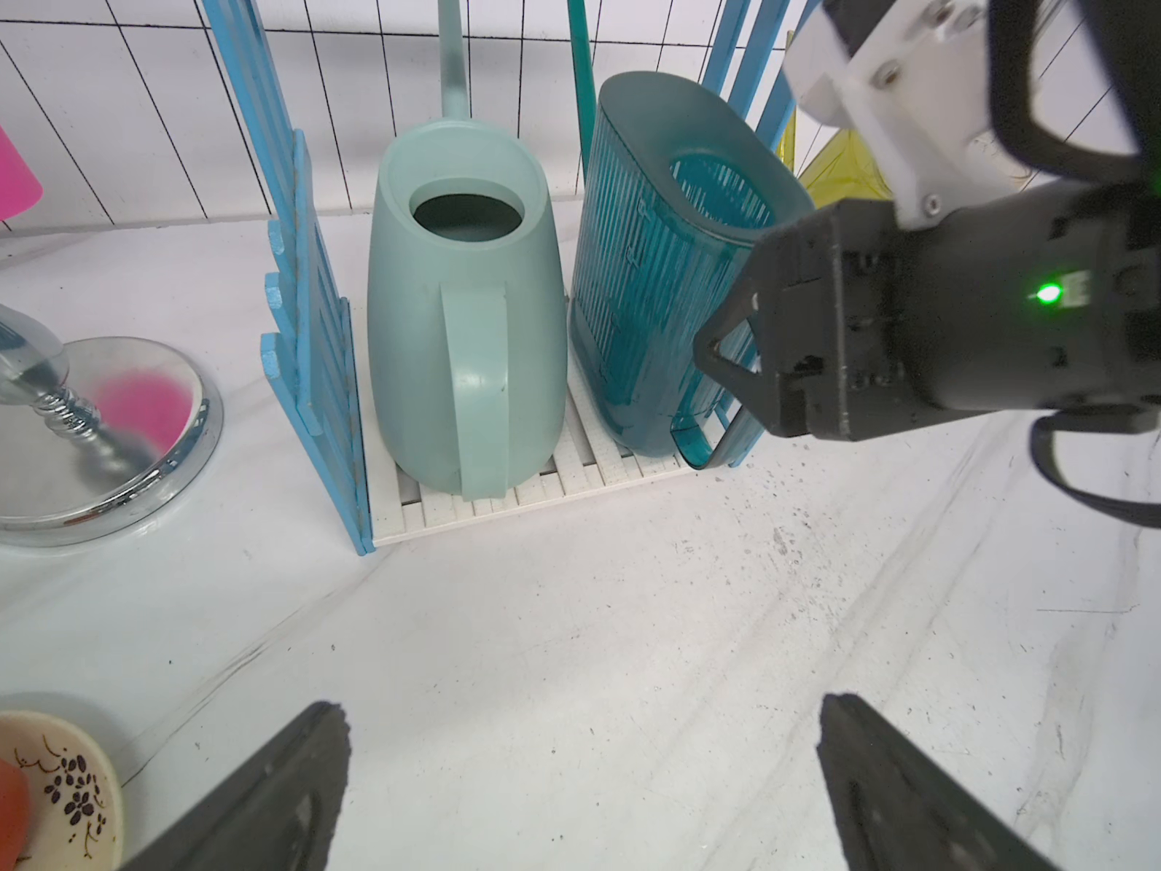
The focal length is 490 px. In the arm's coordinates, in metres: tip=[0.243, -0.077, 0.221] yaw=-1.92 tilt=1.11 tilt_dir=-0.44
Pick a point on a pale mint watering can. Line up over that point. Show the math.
Pale mint watering can: at (464, 303)
Going straight down, the gripper lands at: (496, 779)
Error right in the image ≈ -0.033 m
Error up in the image ≈ 0.153 m
Image right, in the arm's axes = (cos(yaw), sin(yaw)) = (cos(-1.92), sin(-1.92)) = (-0.342, -0.940)
Image up, in the arm's axes = (-sin(yaw), cos(yaw)) = (0.940, -0.342)
Move = error right × image right + error up × image up = -0.033 × (-0.342, -0.940) + 0.153 × (0.940, -0.342) = (0.155, -0.021) m
New position = tip + move = (0.243, -0.077) + (0.155, -0.021) = (0.398, -0.098) m
Length of the move = √(0.155² + (-0.021)²) = 0.156 m
Lined up to begin with (within 0.02 m)? 0.156 ≥ 0.02, so no
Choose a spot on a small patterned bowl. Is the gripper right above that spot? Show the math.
Small patterned bowl: at (78, 764)
Going straight down, the gripper lands at: (496, 779)
Error right in the image ≈ -0.200 m
Error up in the image ≈ 0.005 m
Image right, in the arm's axes = (cos(yaw), sin(yaw)) = (cos(-1.92), sin(-1.92)) = (-0.342, -0.940)
Image up, in the arm's axes = (-sin(yaw), cos(yaw)) = (0.940, -0.342)
Move = error right × image right + error up × image up = -0.200 × (-0.342, -0.940) + 0.005 × (0.940, -0.342) = (0.073, 0.186) m
New position = tip + move = (0.243, -0.077) + (0.073, 0.186) = (0.316, 0.109) m
Length of the move = √(0.073² + 0.186²) = 0.200 m
Lined up (within 0.02 m)? 0.200 ≥ 0.02, so no
